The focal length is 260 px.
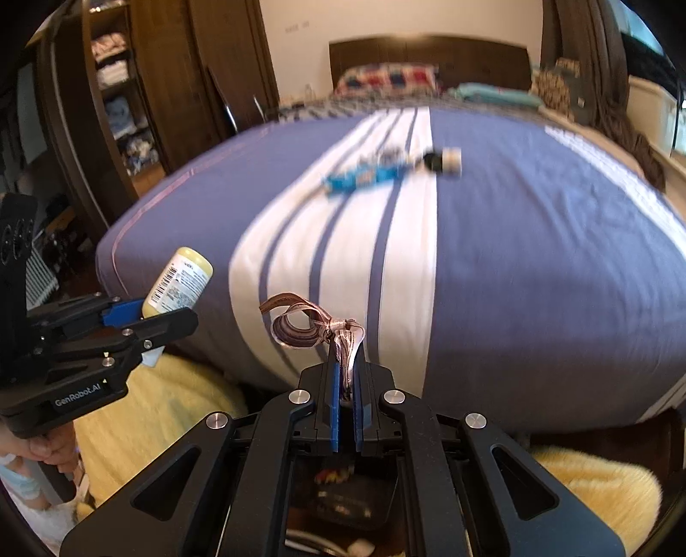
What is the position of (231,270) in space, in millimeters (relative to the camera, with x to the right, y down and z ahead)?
(-115, -13, 258)

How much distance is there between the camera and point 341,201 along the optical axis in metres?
0.29

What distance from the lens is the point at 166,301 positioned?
146 mm

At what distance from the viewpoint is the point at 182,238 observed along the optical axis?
0.32 metres

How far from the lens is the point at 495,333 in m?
0.17

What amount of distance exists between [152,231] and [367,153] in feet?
1.32

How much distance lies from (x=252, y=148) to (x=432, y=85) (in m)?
1.19

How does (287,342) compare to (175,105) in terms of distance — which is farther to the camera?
(175,105)

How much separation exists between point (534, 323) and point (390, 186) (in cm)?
21.8

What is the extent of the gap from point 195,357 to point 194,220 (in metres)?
0.28

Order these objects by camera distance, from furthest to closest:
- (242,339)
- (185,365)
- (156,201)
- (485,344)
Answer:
(156,201) → (185,365) → (242,339) → (485,344)

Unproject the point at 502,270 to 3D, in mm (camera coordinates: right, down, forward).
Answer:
(126, -10, 182)

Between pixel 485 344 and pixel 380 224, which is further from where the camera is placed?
pixel 380 224

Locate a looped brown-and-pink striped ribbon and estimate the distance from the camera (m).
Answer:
(300, 329), 0.143 m

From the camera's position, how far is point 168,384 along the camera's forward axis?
35.4 centimetres

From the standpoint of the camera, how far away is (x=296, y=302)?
0.15 metres

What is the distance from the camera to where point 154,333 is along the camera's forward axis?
0.389 feet

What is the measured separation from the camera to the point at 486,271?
0.18 m
